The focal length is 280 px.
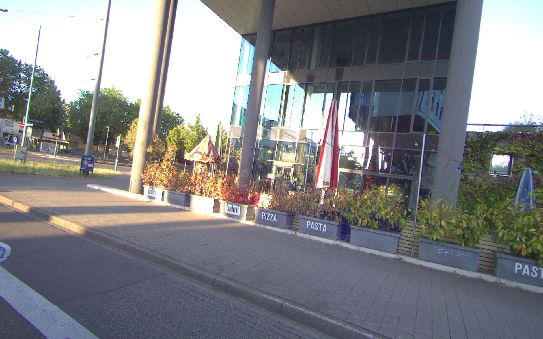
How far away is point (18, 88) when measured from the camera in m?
55.7

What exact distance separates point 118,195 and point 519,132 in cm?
2385

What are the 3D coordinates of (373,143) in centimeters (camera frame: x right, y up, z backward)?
(524, 167, -1450)

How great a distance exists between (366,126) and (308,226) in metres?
9.86

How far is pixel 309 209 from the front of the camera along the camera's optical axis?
710cm

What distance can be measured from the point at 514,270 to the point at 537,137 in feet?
48.8

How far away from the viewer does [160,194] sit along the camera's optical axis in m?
9.61

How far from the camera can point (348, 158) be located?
246 ft

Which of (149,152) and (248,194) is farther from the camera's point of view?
(149,152)

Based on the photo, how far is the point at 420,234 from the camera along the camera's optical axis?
6.04 m

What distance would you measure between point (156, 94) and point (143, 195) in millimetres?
4165

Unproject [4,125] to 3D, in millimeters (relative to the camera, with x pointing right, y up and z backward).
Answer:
(-68458, 12834, -71343)

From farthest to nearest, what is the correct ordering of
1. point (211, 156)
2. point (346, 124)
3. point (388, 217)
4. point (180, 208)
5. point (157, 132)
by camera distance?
point (346, 124) > point (157, 132) > point (211, 156) > point (180, 208) > point (388, 217)

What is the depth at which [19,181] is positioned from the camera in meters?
11.5

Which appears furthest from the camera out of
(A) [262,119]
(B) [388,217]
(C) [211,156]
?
(A) [262,119]

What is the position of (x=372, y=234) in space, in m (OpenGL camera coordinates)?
(2.15, -1.19, -6.04)

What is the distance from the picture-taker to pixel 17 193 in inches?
326

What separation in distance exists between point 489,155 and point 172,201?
1755 centimetres

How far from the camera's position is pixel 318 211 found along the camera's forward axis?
7150 mm

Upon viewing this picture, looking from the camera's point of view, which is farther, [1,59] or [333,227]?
[1,59]

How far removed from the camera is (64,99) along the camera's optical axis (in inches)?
2034

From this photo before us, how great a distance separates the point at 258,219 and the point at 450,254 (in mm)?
4402

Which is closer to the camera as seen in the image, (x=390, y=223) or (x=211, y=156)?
(x=390, y=223)
